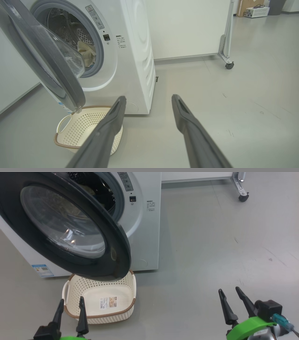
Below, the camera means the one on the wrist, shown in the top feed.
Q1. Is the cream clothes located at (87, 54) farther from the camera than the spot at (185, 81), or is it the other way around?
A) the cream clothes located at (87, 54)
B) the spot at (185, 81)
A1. B) the spot at (185, 81)

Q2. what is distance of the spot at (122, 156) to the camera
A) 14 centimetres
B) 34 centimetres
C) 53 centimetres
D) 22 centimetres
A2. C) 53 centimetres

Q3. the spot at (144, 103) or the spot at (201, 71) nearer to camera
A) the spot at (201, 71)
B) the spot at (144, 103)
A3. B) the spot at (144, 103)

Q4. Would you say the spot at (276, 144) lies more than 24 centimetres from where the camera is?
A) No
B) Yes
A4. B) Yes

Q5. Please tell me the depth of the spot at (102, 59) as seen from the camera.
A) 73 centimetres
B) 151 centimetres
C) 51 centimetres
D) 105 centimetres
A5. C) 51 centimetres

